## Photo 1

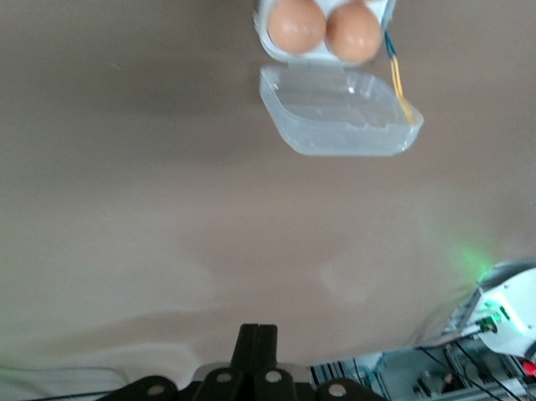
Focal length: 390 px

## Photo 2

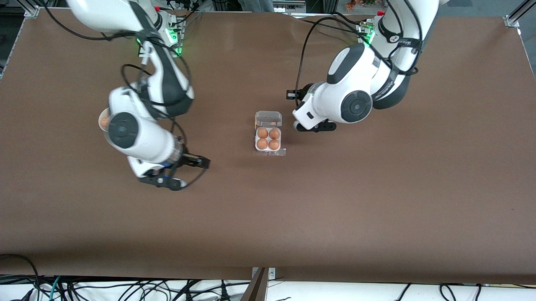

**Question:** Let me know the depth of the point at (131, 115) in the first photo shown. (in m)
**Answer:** 0.344m.

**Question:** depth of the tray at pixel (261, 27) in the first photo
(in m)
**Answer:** 0.297m.

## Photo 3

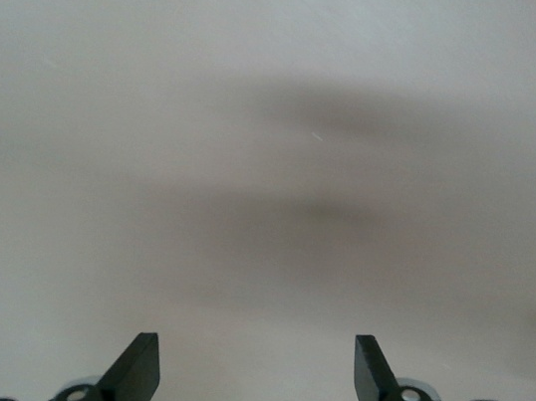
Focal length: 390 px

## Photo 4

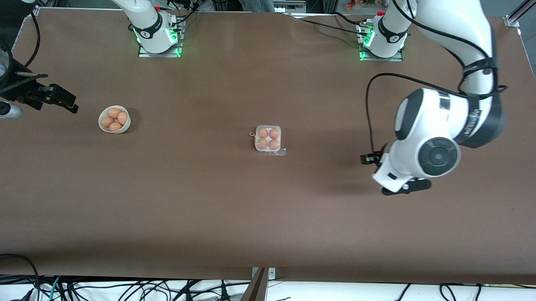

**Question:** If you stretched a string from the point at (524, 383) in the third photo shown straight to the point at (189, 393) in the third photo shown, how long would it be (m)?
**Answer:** 0.422m.

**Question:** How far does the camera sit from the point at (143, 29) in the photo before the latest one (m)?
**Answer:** 0.361m.

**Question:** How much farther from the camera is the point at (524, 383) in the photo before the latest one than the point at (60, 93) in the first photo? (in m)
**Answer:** 0.115m.

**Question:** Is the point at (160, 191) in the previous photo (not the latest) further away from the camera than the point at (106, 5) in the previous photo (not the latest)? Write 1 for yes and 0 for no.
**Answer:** 1

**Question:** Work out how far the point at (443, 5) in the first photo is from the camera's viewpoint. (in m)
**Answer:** 0.341m.

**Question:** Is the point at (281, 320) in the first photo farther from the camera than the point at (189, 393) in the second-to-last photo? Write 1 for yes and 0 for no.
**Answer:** 1

